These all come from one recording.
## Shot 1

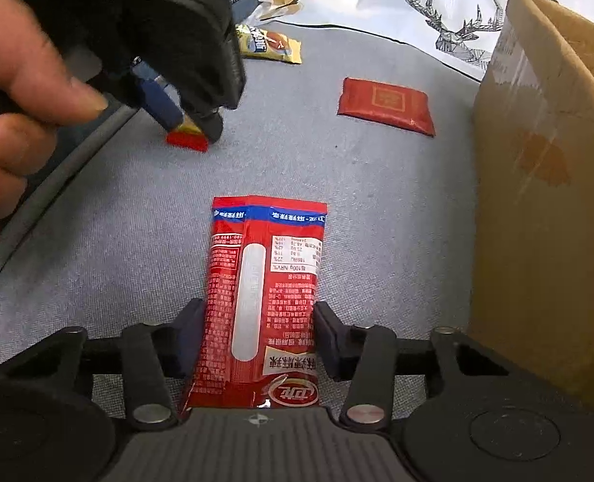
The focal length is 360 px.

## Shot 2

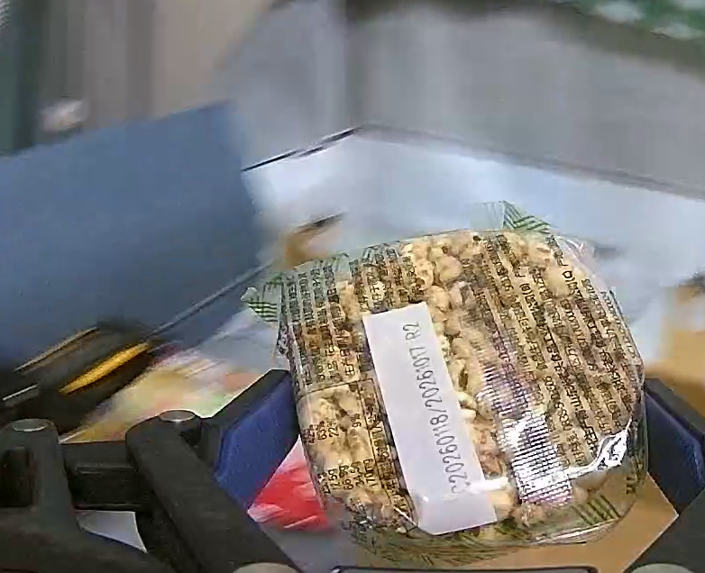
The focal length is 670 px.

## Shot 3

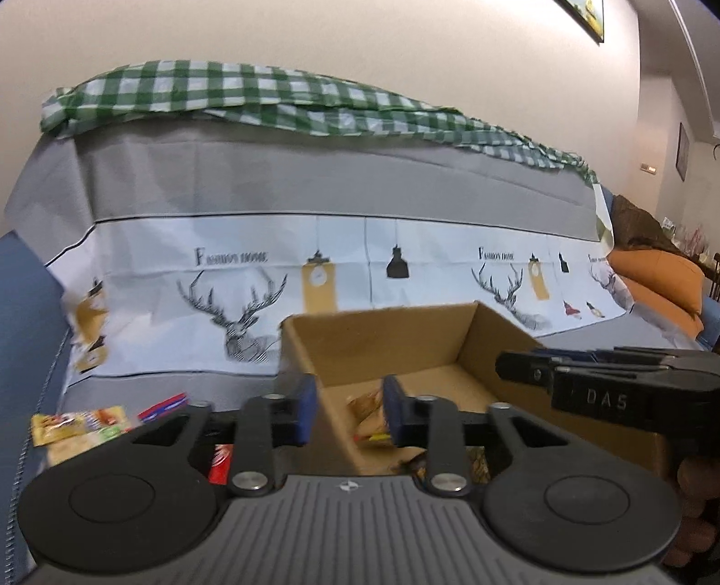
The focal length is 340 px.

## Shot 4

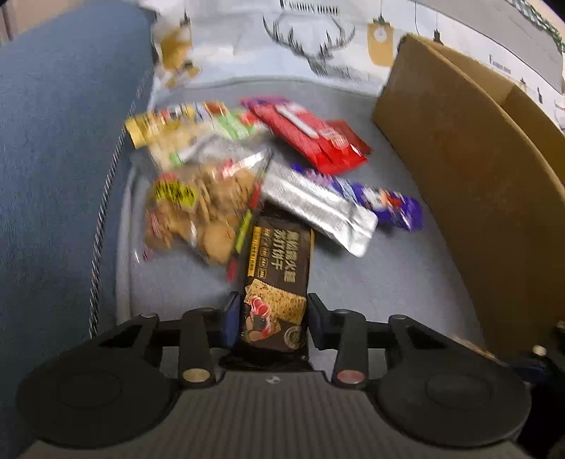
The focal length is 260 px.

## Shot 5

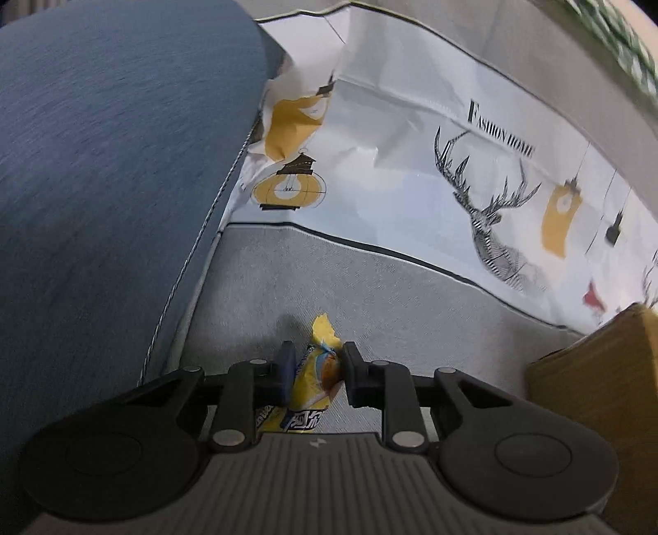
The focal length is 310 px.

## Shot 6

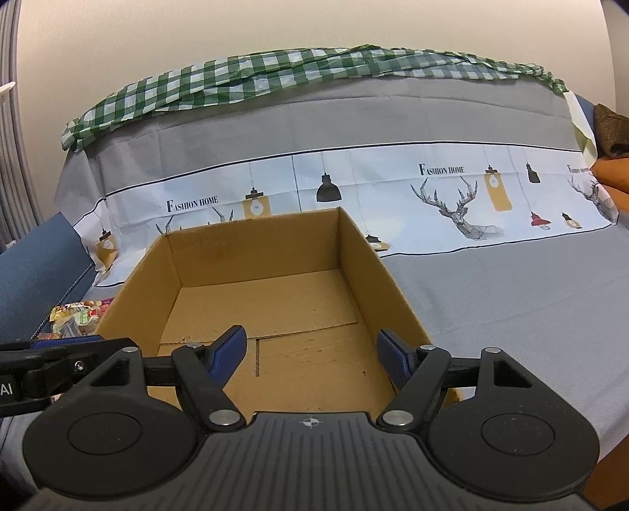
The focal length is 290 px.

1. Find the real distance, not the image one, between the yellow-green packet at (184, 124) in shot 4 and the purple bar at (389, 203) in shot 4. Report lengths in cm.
about 19.3 centimetres
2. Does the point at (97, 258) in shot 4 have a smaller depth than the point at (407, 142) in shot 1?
yes
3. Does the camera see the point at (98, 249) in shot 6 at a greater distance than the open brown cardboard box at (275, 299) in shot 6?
yes
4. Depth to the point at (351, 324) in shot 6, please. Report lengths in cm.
about 35.3 centimetres
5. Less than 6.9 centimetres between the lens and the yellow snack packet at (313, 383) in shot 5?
no
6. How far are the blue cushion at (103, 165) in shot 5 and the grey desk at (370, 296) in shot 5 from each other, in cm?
about 18.3 centimetres
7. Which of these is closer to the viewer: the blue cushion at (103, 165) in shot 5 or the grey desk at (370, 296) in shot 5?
the blue cushion
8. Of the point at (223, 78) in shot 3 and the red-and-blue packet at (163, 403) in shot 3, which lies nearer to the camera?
the red-and-blue packet at (163, 403) in shot 3
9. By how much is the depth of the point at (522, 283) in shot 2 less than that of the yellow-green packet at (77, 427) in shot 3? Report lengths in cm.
9.2 centimetres
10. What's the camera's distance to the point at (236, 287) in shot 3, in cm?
about 54.1 centimetres
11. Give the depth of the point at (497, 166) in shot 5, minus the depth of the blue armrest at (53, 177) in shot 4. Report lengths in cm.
23.3 centimetres
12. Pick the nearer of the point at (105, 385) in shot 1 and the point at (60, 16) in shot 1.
the point at (60, 16) in shot 1
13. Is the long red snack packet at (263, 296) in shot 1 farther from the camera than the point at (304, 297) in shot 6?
no
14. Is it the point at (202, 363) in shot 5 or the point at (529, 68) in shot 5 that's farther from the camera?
the point at (529, 68) in shot 5
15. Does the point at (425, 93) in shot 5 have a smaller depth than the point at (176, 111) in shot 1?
no
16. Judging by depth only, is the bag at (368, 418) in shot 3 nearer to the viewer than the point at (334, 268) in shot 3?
yes
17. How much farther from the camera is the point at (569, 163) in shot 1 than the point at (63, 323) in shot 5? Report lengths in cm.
5.7 centimetres
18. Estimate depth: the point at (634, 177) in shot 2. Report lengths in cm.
about 60.2 centimetres
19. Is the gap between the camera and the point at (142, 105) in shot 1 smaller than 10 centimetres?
no
